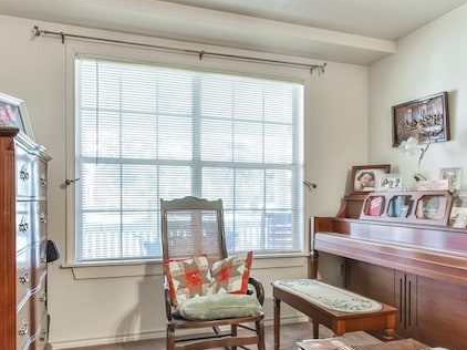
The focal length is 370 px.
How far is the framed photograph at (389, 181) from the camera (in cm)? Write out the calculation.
Edge pixels: (378, 183), (403, 183)
Physical span ~ 22.0 cm
Span in the image = 403 - 378 = 25 px
Distance = focal length * physical span / span in the image = 370 * 22.0 / 25 = 325.6 cm
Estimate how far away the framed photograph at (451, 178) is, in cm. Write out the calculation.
Edge pixels: (439, 178), (461, 178)
Physical span ~ 16.6 cm
Span in the image = 461 - 439 = 22 px
Distance = focal length * physical span / span in the image = 370 * 16.6 / 22 = 279.2 cm
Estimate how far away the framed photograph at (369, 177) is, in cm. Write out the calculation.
Edge pixels: (350, 174), (390, 172)
Physical span ~ 37.8 cm
Span in the image = sqrt((390 - 350)**2 + (174 - 172)**2) = 40 px
Distance = focal length * physical span / span in the image = 370 * 37.8 / 40 = 349.6 cm
